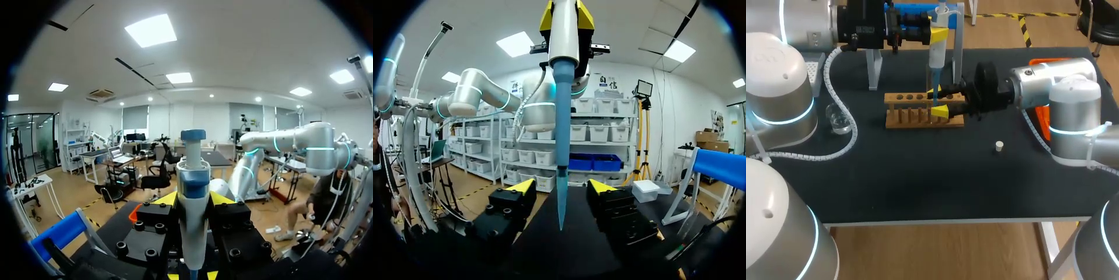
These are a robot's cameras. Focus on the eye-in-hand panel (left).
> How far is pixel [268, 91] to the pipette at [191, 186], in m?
~4.505 m
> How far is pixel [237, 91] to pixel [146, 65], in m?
~2.835 m
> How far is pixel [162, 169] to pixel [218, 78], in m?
~2.609 m
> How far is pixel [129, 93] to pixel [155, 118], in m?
~1.787 m
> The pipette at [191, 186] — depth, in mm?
~78 mm
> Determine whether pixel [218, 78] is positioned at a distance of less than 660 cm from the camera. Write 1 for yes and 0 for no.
1
